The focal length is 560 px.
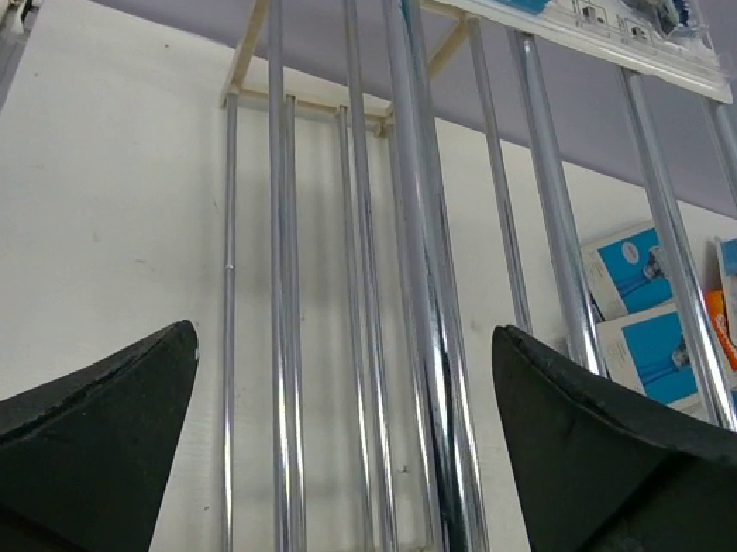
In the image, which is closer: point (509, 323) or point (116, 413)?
point (116, 413)

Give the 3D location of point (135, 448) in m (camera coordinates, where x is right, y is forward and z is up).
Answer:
(-0.046, 0.110, -0.034)

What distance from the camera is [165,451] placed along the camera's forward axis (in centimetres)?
12.6

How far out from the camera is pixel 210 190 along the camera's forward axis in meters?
0.527

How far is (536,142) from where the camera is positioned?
205 mm

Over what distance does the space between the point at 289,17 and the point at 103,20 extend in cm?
18.4

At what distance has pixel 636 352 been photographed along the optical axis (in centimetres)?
58.7

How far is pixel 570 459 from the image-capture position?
95 mm

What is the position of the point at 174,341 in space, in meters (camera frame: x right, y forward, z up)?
(-0.046, 0.132, -0.016)

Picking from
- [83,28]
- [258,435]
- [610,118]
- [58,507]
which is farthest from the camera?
[610,118]

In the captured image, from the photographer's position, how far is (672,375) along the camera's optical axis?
1.966ft

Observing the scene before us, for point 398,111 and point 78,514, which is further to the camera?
point 398,111

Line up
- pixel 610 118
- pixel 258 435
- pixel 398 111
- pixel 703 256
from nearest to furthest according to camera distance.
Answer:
pixel 398 111 < pixel 258 435 < pixel 610 118 < pixel 703 256

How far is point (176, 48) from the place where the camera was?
563mm

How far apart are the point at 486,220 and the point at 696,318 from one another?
45.7 centimetres

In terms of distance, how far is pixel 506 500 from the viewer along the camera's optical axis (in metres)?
0.545

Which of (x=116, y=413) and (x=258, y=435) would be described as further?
(x=258, y=435)

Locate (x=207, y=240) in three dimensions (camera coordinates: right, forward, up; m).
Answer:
(-0.148, 0.510, 0.033)

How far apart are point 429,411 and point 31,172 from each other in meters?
0.457

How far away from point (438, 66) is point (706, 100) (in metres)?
0.310

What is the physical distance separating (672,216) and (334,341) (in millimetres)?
355

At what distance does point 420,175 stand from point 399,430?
394 millimetres

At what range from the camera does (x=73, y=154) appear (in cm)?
48.6
